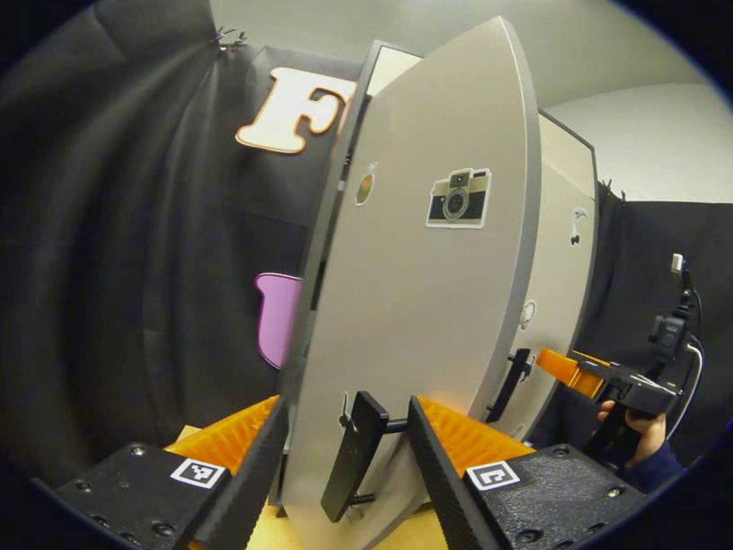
Q1. Distance of the spot at pixel (298,195) from the lens, in inches? No need to be exact.
A1. 25 in

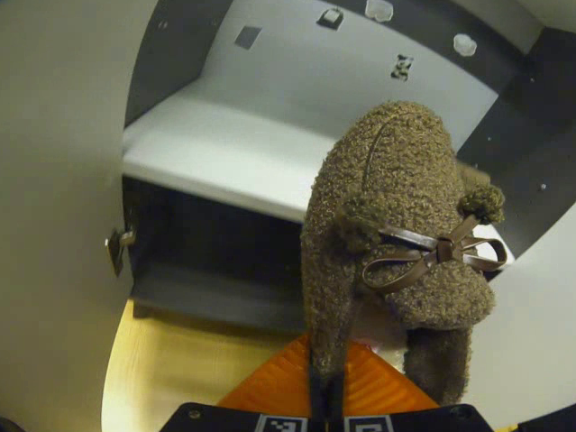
Q2. Distance of the spot at pixel (302,372) from the lens, in inches? No need to be exact.
A2. 4 in

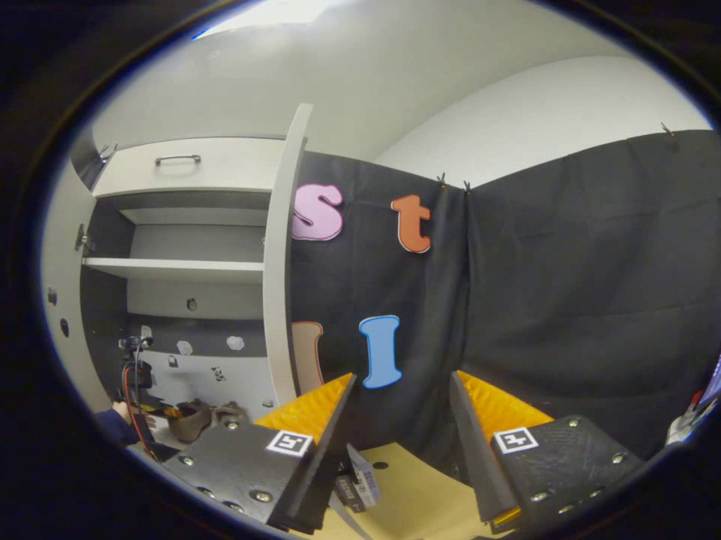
Q3. Distance of the spot at pixel (532,333) from the lens, in inches? No need to be exact.
A3. 23 in

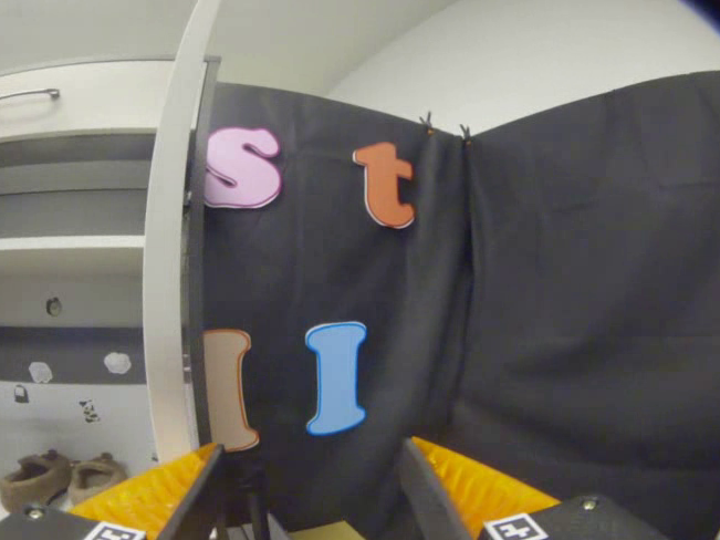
Q4. Distance of the spot at pixel (3,251) from the lens, in inches? No need to be exact.
A4. 9 in

